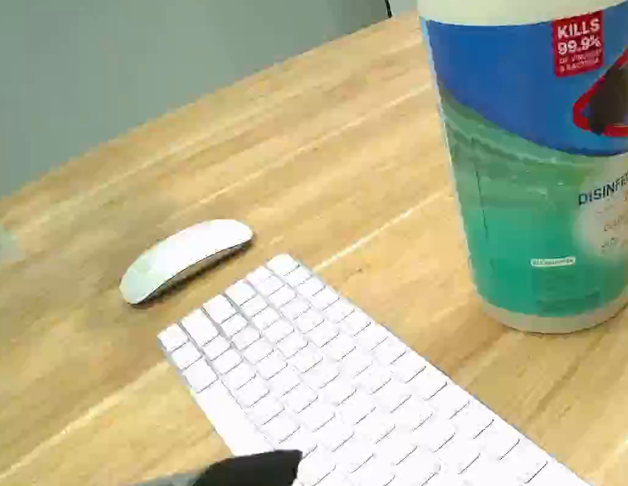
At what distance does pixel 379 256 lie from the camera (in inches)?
17.72

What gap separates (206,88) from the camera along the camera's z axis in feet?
6.936

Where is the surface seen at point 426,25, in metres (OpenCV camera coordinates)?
(0.048, -0.101, 0.272)

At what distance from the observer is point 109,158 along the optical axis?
0.793 m

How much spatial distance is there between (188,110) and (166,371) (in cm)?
52.0

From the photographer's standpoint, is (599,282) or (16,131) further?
(16,131)

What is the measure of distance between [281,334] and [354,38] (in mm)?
663

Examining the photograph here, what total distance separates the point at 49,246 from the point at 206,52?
1.562 meters

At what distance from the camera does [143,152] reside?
2.545 feet

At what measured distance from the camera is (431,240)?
0.446 meters

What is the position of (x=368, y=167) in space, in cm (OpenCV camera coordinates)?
(4.8, -7.4, 57.4)

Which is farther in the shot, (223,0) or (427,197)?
(223,0)

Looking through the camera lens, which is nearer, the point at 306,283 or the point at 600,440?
the point at 600,440

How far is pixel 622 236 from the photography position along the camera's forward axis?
293 mm

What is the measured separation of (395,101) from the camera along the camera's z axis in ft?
2.266

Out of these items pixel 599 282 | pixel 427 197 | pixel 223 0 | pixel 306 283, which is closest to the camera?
pixel 599 282

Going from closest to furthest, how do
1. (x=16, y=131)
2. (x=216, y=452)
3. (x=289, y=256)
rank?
(x=216, y=452), (x=289, y=256), (x=16, y=131)

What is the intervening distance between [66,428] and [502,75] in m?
0.347

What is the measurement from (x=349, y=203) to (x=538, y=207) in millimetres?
260

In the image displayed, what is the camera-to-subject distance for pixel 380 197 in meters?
0.522

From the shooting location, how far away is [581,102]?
0.246 m

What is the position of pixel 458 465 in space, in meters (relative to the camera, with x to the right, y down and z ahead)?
(0.066, 0.108, 0.274)

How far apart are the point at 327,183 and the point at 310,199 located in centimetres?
2.6
